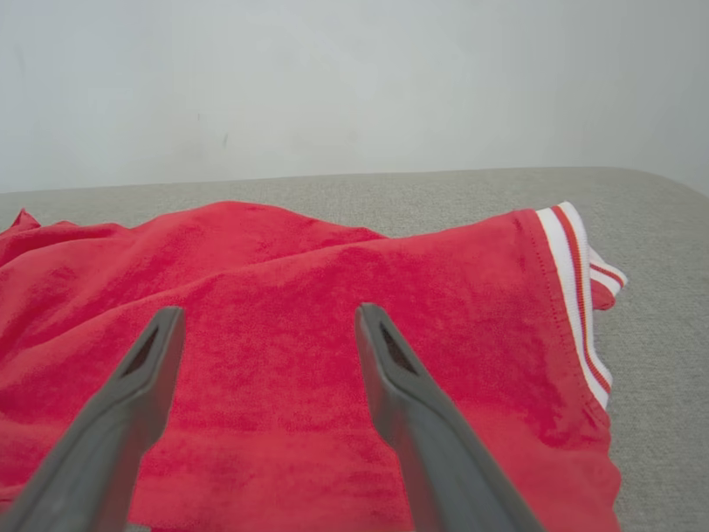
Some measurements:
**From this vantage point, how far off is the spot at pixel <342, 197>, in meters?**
0.399

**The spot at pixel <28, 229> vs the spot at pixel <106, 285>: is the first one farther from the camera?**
yes

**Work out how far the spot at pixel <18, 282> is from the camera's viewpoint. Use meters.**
0.213

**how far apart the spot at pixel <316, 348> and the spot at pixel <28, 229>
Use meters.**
0.247

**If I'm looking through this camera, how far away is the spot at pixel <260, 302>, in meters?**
0.204

